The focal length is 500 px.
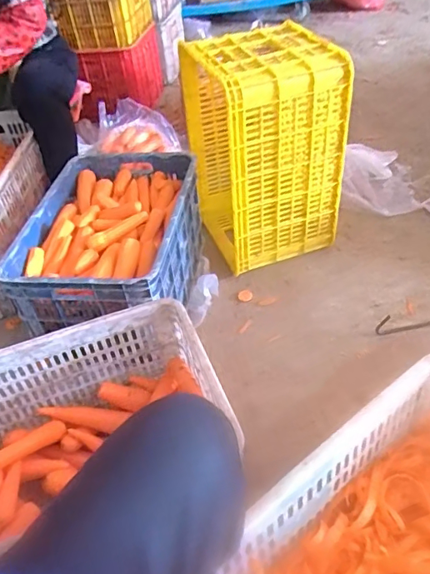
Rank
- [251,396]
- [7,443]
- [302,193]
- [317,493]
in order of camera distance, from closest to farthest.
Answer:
[317,493] → [7,443] → [251,396] → [302,193]

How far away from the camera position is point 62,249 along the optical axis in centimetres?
118.5

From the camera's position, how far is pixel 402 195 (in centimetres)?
158.3

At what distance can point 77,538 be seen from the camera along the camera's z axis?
0.418 metres

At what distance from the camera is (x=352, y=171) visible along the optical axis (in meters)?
1.652

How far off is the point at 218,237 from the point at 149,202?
295 millimetres

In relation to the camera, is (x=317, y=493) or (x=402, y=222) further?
(x=402, y=222)

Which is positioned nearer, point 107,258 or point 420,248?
point 107,258

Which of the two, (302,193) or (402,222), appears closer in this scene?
(302,193)

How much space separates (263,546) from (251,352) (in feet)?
1.920

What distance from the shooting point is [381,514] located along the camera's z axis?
2.305 ft

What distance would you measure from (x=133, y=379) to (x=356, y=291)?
635 millimetres

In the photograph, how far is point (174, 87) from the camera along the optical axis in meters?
2.266

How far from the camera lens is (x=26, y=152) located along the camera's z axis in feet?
4.772

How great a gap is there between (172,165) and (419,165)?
88.0cm

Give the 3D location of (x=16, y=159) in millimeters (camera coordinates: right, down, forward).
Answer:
(-545, -350, 1377)

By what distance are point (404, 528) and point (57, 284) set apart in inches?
29.52

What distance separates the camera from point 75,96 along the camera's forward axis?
5.864 ft

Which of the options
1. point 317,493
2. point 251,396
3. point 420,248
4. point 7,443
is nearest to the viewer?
point 317,493

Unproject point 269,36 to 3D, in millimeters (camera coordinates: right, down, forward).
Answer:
(130, -599, 1221)

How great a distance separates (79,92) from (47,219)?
70.2 cm

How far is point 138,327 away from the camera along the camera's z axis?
0.943m

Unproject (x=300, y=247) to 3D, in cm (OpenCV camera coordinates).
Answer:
(23.6, -11.0, 140.0)
